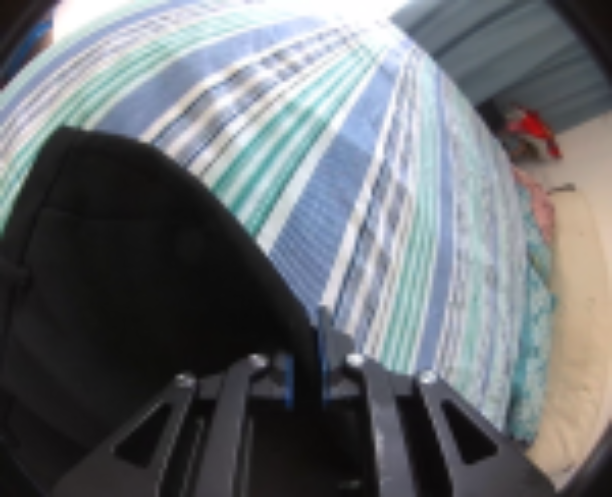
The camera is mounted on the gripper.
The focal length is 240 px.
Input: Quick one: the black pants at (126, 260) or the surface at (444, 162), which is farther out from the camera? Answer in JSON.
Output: {"result": "surface at (444, 162)"}
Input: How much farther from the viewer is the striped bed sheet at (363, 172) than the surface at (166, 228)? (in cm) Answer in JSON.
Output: {"result_cm": 11}
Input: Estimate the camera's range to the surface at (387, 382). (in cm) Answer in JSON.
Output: {"result_cm": 6}
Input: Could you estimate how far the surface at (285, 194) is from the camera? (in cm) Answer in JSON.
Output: {"result_cm": 20}
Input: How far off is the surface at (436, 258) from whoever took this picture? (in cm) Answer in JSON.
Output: {"result_cm": 30}
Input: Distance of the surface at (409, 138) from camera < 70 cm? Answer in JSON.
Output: {"result": true}
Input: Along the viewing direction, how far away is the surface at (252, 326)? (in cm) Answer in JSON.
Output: {"result_cm": 15}
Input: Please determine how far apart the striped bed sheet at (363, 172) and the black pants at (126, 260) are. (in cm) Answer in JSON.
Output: {"result_cm": 25}
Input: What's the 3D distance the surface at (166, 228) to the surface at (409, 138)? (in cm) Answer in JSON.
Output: {"result_cm": 39}
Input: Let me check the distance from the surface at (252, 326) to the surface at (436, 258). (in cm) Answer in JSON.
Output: {"result_cm": 27}
